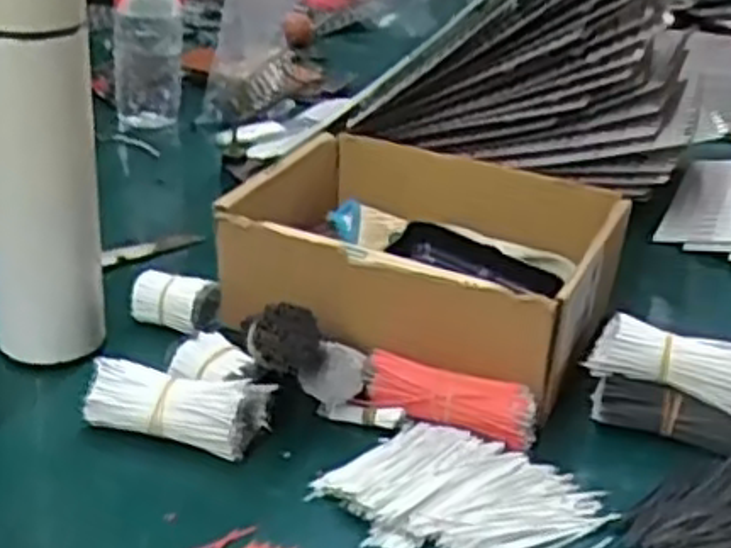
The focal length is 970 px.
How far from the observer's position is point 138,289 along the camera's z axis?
2.013ft

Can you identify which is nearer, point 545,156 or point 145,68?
point 545,156

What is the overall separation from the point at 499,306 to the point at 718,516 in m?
0.148

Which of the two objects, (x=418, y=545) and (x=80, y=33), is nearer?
(x=418, y=545)

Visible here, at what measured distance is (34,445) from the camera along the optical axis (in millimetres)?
515

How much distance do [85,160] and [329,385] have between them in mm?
187

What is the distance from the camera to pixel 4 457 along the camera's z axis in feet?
1.646

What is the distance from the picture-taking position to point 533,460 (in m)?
0.508

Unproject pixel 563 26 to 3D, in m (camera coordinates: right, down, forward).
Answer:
(0.149, -0.187, 0.752)

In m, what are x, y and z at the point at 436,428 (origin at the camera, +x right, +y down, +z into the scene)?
(0.039, 0.084, 0.529)

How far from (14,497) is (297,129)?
571mm

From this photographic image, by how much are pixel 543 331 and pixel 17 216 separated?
29.5cm

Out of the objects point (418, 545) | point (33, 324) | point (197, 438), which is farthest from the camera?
point (33, 324)

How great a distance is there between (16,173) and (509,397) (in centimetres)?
29.4

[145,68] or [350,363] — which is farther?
[145,68]

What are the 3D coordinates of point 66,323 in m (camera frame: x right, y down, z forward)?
(-0.178, 0.029, 0.568)

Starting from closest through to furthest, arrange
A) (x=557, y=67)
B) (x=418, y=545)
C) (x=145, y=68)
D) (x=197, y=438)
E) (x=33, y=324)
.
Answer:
(x=418, y=545) < (x=197, y=438) < (x=33, y=324) < (x=557, y=67) < (x=145, y=68)

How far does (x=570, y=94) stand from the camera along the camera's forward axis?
2.561ft

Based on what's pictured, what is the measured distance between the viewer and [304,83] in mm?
1143

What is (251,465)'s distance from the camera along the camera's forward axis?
505 mm

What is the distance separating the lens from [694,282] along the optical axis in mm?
739

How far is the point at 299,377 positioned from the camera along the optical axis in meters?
0.532

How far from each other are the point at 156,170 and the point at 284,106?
0.173m
